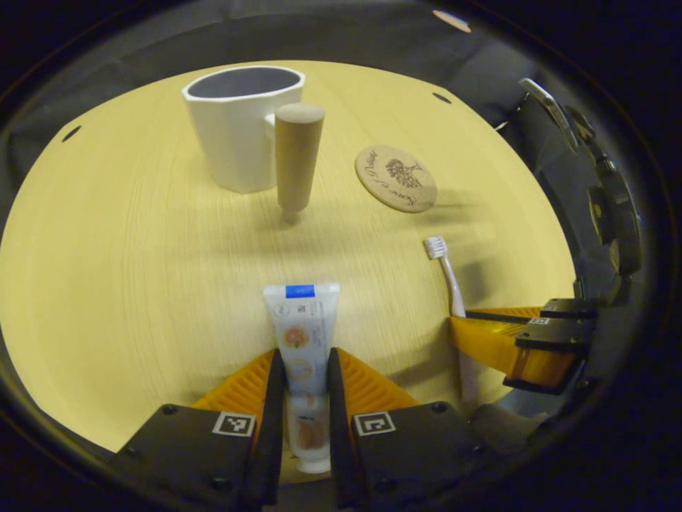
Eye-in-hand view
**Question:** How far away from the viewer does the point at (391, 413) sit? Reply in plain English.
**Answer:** Measured from the camera, the point at (391, 413) is 6.4 cm away.

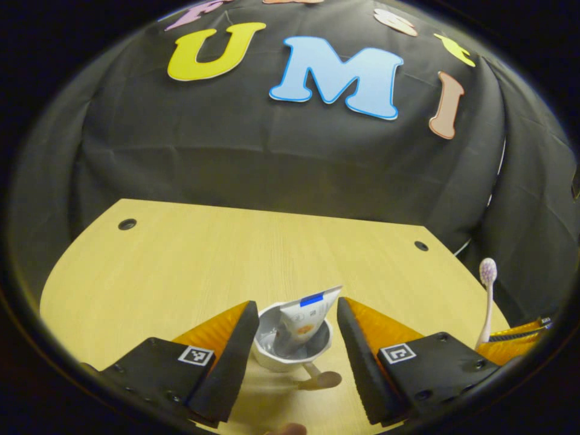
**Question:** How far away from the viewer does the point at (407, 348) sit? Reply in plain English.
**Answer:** Measured from the camera, the point at (407, 348) is 5.9 cm away.

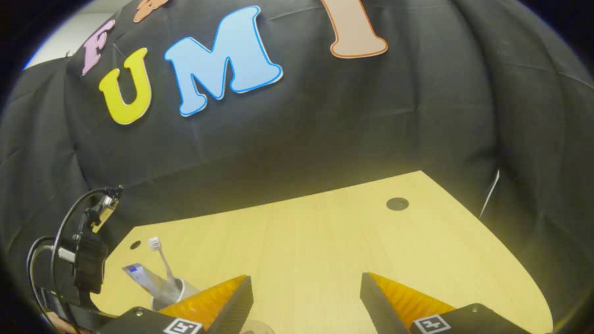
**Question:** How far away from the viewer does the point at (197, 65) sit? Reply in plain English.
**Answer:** Measured from the camera, the point at (197, 65) is 52.4 cm away.

